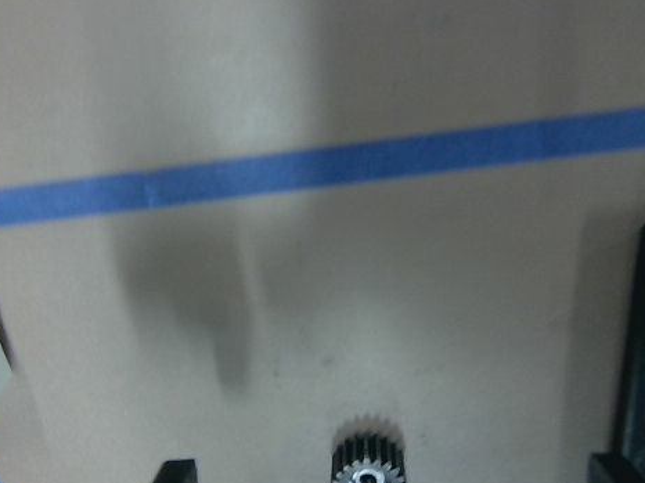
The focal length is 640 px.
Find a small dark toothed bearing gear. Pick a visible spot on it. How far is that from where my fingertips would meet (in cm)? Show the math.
Where the fingertips would meet: pixel (388, 470), depth ≈ 16.0 cm
Small dark toothed bearing gear: pixel (367, 462), depth ≈ 17.9 cm
Forward = object depth - fingertip depth = 17.9 - 16.0 = 1.9 cm
Right of the fingertips ≈ -0.4 cm
Down from the fingertips ≈ 0.5 cm
Straight-line distance = √(forward² + right² + down²) = √(1.9² + (-0.4)² + 0.5²) = 2.0 cm
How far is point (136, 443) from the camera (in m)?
0.188
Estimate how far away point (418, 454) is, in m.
0.188
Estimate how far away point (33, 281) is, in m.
0.171
